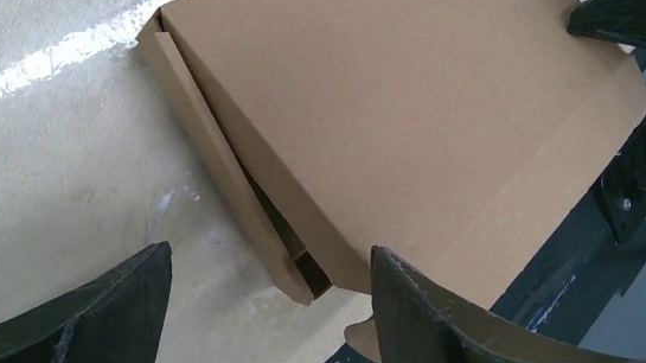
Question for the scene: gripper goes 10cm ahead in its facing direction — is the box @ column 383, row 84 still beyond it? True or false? false
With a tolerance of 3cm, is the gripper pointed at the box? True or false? false
